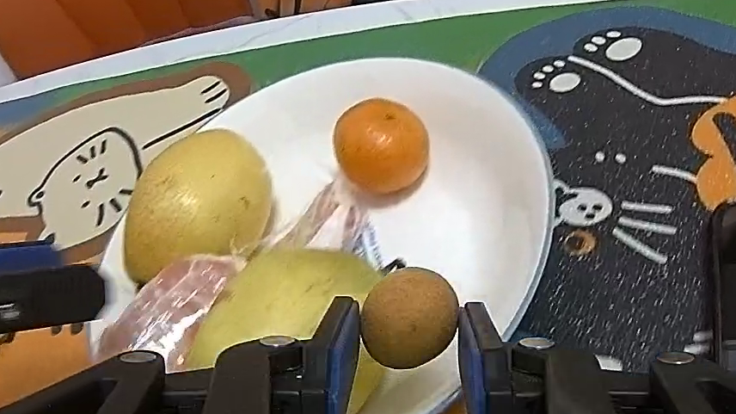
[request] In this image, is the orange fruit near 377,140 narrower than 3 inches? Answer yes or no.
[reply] Yes.
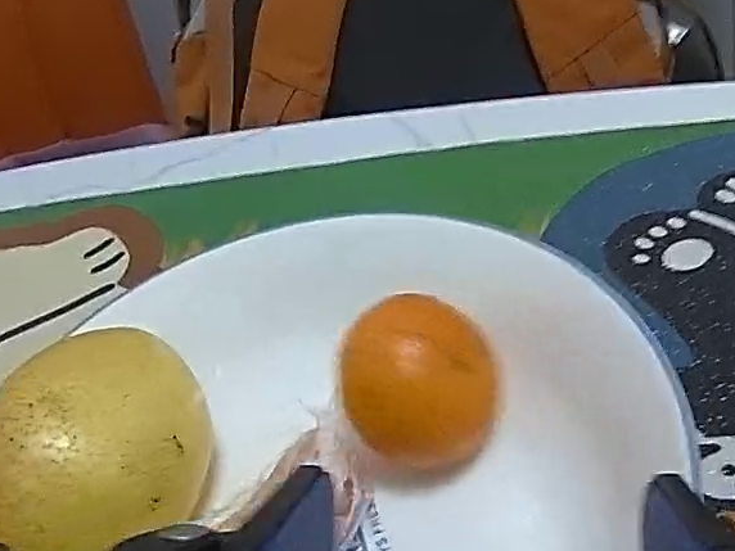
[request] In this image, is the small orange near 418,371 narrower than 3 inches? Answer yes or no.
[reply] Yes.
